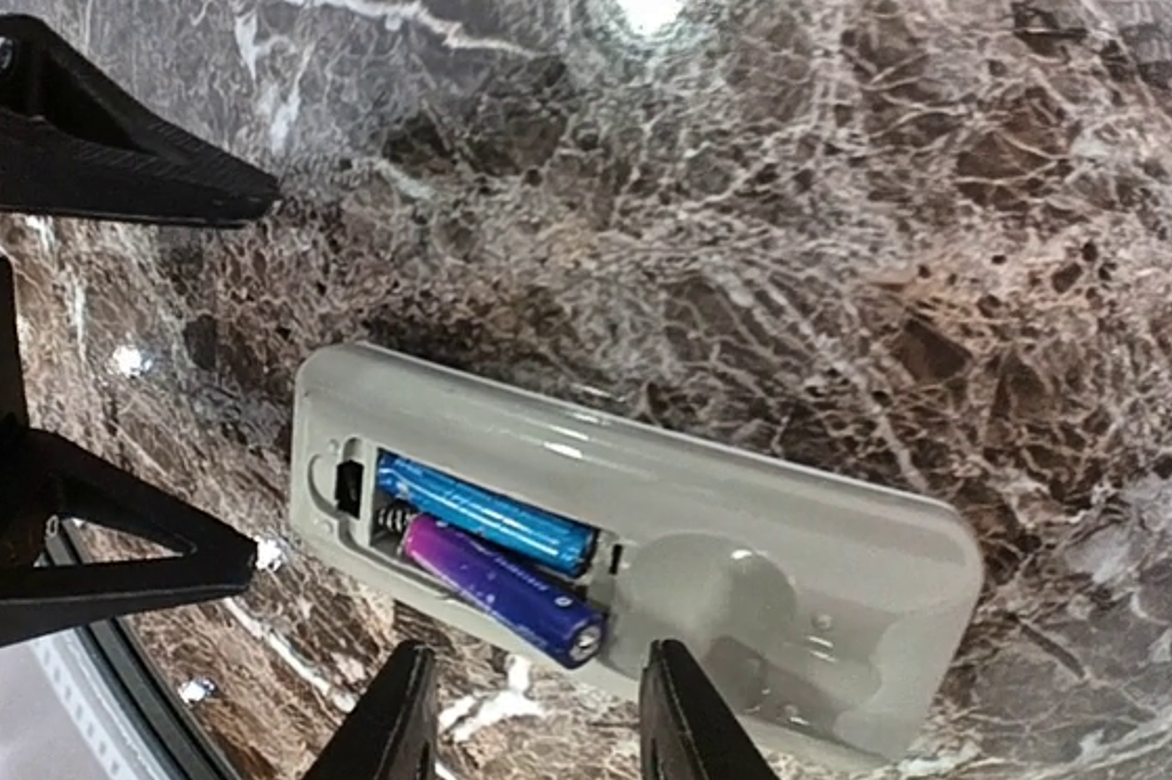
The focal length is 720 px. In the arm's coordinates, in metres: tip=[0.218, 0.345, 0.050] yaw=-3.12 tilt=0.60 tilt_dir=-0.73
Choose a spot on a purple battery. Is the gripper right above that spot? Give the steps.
Purple battery: pixel (501, 582)
Where the gripper would land: (576, 636)
Gap right in the picture ~ -0.015 m
Gap up in the picture ~ 0.006 m
Picture right, in the arm's axes = (cos(yaw), sin(yaw)) = (cos(-3.12), sin(-3.12)) = (-1.000, -0.022)
Picture up, in the arm's axes = (-sin(yaw), cos(yaw)) = (0.022, -1.000)
Move = gap right * picture right + gap up * picture up = -0.015 * (-1.000, -0.022) + 0.006 * (0.022, -1.000) = (0.015, -0.006) m
Target = tip + move = (0.218, 0.345) + (0.015, -0.006) = (0.233, 0.339) m
Distance to move = sqrt(0.015**2 + (-0.006)**2) = 0.016 m
Lined up (within 0.02 m)? 0.016 < 0.02, so yes
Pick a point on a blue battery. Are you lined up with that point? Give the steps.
Blue battery: pixel (486, 513)
Where the gripper would land: (576, 636)
Gap right in the picture ~ -0.020 m
Gap up in the picture ~ 0.016 m
Picture right, in the arm's axes = (cos(yaw), sin(yaw)) = (cos(-3.12), sin(-3.12)) = (-1.000, -0.022)
Picture up, in the arm's axes = (-sin(yaw), cos(yaw)) = (0.022, -1.000)
Move = gap right * picture right + gap up * picture up = -0.020 * (-1.000, -0.022) + 0.016 * (0.022, -1.000) = (0.020, -0.016) m
Target = tip + move = (0.218, 0.345) + (0.020, -0.016) = (0.238, 0.329) m
Distance to move = sqrt(0.020**2 + (-0.016)**2) = 0.026 m
Lined up (within 0.02 m)? 0.026 >= 0.02, so no
